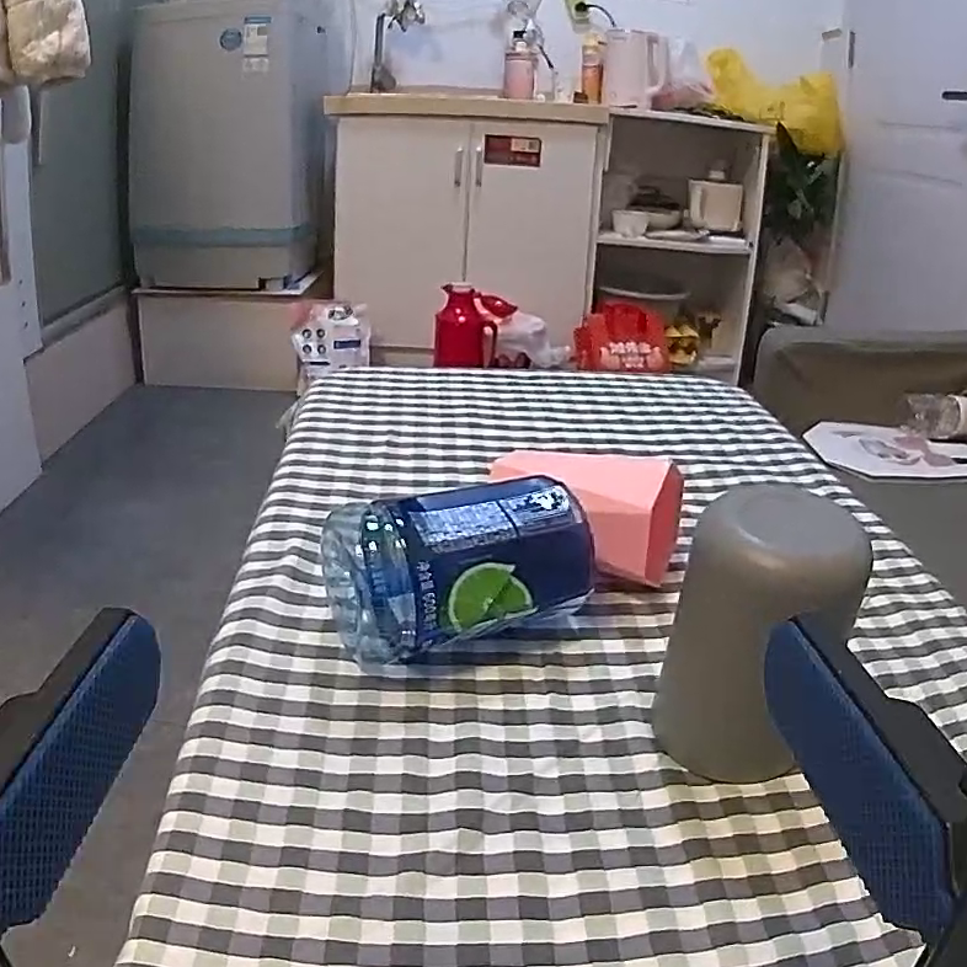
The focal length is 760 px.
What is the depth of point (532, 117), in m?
1.904
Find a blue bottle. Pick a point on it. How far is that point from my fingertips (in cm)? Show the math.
Where the fingertips would meet: at (457, 601), depth ≈ 13.1 cm
Blue bottle: at (422, 575), depth ≈ 30.0 cm
Ahead = object depth − fingertip depth = 30.0 − 13.1 = 16.9 cm
Right of the fingertips ≈ -1.4 cm
Down from the fingertips ≈ 3.4 cm
Straight-line distance = √(ahead² + right² + down²) = √(16.9² + (-1.4)² + 3.4²) = 17.3 cm
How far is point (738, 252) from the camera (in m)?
2.061
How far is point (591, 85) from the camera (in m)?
2.062
